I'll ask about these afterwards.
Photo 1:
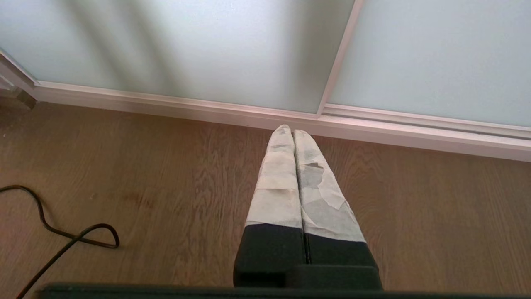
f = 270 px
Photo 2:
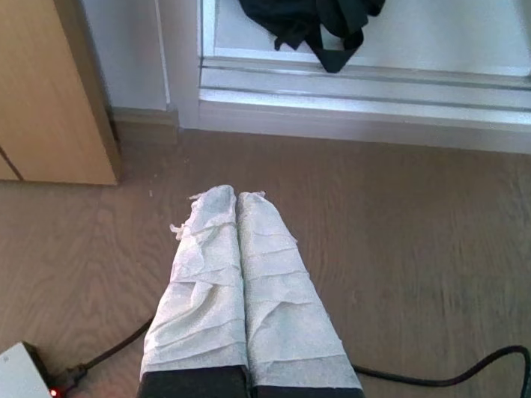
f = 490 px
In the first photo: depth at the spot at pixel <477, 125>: 27.4 in.
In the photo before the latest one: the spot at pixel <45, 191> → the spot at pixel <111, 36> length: 18.0 in.
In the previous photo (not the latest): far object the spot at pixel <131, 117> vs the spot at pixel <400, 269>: The spot at pixel <131, 117>.
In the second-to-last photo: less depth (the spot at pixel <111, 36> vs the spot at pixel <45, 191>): The spot at pixel <111, 36>.
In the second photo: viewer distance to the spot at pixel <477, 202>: 32.7 in.
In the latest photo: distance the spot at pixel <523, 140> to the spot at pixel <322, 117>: 12.8 in.
